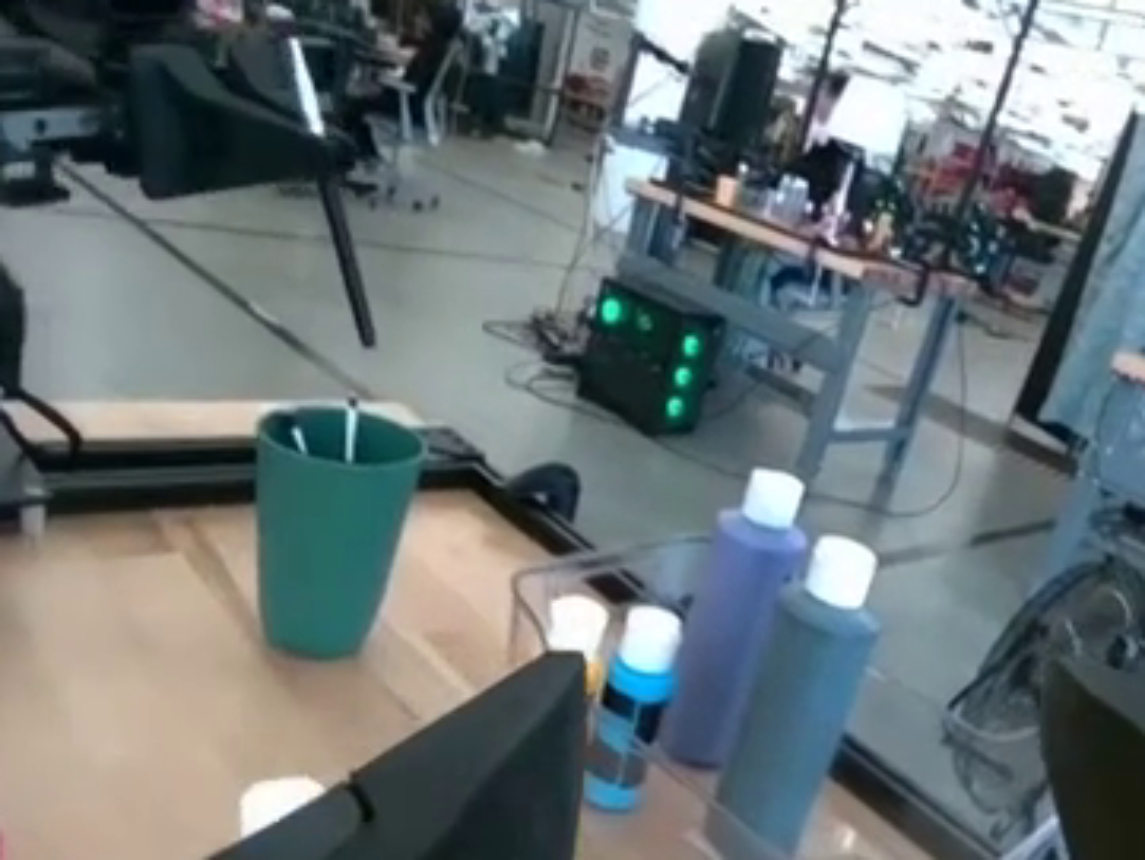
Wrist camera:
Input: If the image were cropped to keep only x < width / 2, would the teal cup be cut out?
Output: no
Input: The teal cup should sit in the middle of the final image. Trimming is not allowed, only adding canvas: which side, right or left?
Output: left
